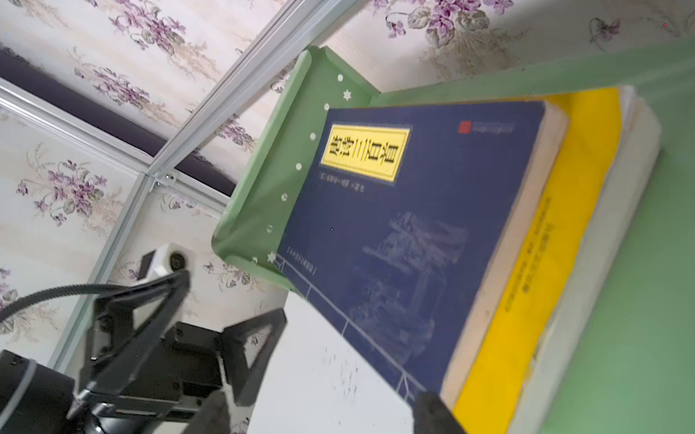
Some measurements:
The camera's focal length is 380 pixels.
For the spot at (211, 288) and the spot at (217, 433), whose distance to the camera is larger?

the spot at (211, 288)

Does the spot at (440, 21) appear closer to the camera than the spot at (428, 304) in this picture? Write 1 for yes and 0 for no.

0

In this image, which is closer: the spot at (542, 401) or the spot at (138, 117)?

the spot at (542, 401)

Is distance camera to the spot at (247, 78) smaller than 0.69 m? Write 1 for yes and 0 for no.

1

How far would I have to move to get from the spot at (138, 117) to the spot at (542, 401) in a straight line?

0.805 m

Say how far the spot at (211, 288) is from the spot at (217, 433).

0.831 m

